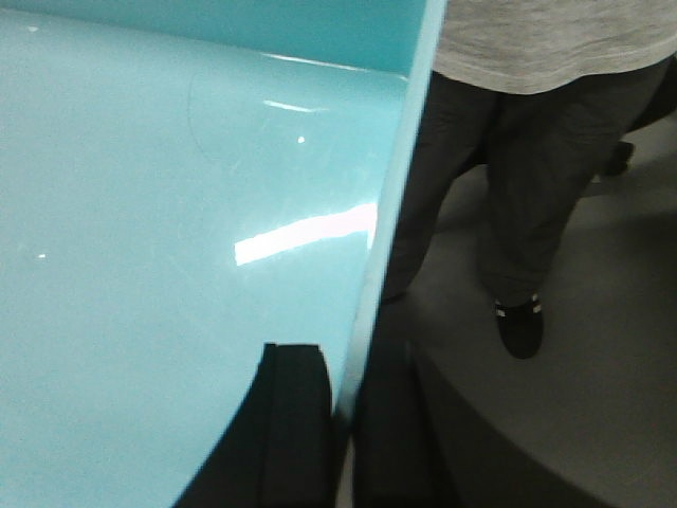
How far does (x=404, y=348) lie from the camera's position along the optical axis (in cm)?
10.8

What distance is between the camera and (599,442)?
1.08 metres

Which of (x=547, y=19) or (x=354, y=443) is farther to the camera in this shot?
(x=547, y=19)

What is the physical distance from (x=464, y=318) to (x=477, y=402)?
0.20 m

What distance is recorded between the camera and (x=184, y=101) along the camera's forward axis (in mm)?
234

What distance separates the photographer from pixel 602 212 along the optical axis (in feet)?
4.46

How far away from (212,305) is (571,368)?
1135 millimetres

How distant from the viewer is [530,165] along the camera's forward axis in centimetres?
77.0

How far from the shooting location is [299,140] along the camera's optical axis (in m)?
0.23

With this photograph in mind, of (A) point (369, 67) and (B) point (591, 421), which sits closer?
(A) point (369, 67)

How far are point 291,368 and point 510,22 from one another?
500 mm

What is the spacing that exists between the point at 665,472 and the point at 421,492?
4.027 feet

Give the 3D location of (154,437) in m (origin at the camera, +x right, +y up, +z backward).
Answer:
(-0.071, -0.079, -0.206)

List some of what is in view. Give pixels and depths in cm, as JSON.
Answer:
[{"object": "blue bin", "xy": [160, 234], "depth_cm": 22.7}]

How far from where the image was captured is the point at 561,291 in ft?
4.14

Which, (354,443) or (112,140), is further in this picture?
(112,140)

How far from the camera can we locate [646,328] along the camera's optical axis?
1.18 metres

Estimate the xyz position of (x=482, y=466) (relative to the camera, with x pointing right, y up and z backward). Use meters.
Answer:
(0.020, -0.031, -0.071)
